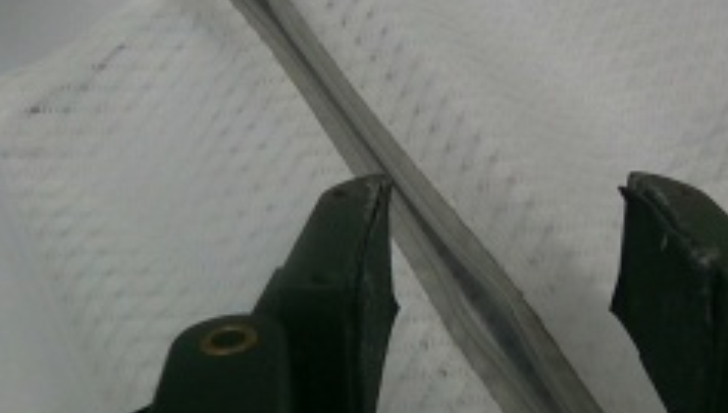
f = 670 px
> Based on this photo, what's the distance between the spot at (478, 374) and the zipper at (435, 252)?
About 3.0 cm
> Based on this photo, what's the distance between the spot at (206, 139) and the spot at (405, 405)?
About 9.0 cm
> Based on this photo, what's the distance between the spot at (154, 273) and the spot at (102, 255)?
About 1.6 cm
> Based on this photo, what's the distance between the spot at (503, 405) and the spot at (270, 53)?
About 11.3 cm
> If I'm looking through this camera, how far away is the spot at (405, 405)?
About 14.3 cm
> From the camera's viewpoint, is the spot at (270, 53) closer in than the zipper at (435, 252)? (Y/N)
N
